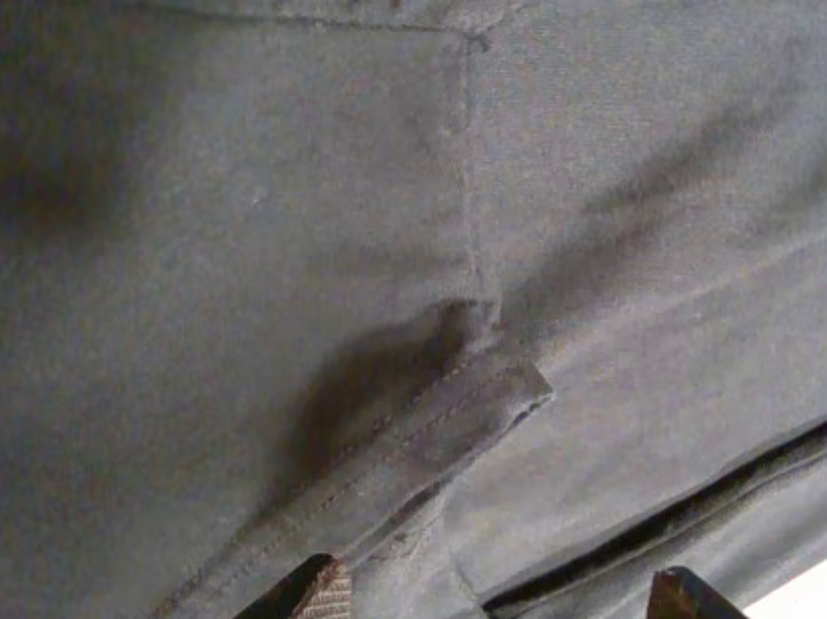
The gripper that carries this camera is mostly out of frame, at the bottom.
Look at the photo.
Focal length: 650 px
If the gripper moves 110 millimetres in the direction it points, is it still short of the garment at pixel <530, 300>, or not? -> no
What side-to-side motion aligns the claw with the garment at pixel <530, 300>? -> 7 millimetres to the right
